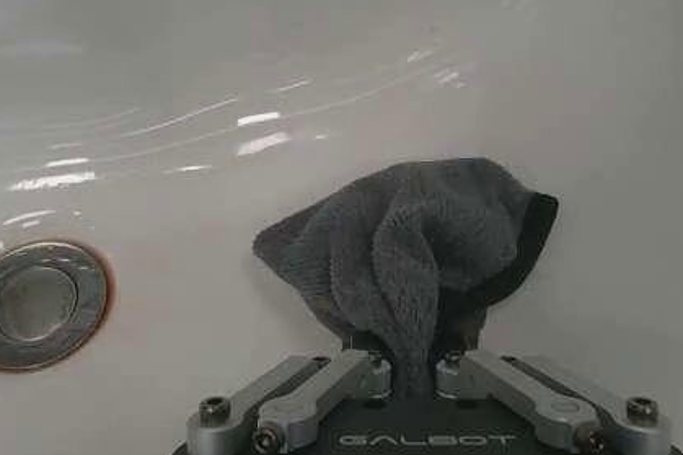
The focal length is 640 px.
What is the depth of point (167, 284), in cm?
27.7
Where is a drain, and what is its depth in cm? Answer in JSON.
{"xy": [35, 305], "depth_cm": 27.1}
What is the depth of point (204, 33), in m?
0.265
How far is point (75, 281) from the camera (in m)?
0.276
